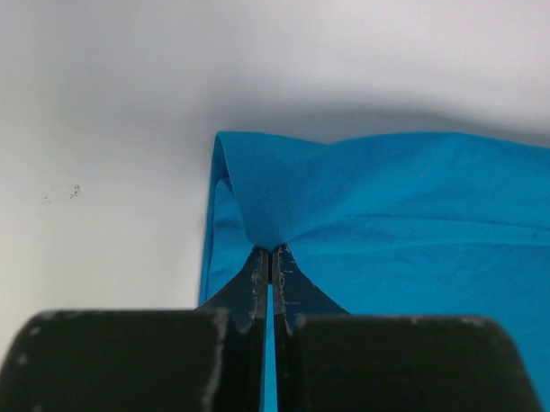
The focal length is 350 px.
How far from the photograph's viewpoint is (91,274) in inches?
7.62

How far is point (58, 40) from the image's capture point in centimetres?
14.5

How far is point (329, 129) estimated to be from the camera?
18.8 centimetres

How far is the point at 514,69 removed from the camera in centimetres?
19.6

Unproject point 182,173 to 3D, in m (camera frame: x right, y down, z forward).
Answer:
(-0.048, -0.017, 0.181)

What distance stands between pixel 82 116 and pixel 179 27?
0.060 m

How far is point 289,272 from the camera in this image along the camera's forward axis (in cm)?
10.7

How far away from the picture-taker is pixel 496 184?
215 mm

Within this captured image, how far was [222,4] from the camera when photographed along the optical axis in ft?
0.500

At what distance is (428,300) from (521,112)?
0.460 ft

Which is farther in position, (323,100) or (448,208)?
(448,208)

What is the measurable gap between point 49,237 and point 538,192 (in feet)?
0.950

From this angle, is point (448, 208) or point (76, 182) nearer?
point (76, 182)

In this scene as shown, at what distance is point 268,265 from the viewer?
11.8 centimetres

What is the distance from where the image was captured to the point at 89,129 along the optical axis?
16.2cm

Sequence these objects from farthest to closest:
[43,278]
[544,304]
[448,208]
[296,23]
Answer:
[544,304] → [448,208] → [43,278] → [296,23]

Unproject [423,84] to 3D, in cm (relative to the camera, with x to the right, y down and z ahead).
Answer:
(8.0, -6.6, 18.8)

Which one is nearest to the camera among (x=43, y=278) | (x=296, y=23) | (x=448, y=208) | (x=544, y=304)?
(x=296, y=23)

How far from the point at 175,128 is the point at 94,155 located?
0.134ft

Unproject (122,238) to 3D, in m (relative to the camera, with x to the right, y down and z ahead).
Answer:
(-0.082, 0.018, 0.189)

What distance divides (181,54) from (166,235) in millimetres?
93

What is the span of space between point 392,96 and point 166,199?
132 millimetres
